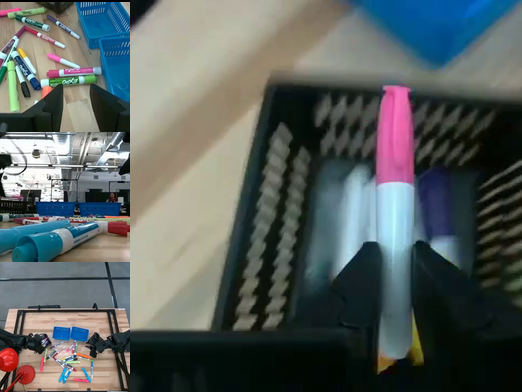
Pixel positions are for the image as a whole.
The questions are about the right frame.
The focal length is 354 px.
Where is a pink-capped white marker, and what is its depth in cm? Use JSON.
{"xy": [393, 163], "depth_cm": 10.8}
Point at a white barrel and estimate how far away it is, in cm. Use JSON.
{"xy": [393, 235], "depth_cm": 10.3}
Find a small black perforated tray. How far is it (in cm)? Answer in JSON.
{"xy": [287, 186], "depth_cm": 15.9}
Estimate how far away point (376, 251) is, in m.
0.099
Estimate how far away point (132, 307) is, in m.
0.173
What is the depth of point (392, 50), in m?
0.206
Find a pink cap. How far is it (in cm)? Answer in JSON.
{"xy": [395, 130], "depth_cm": 11.1}
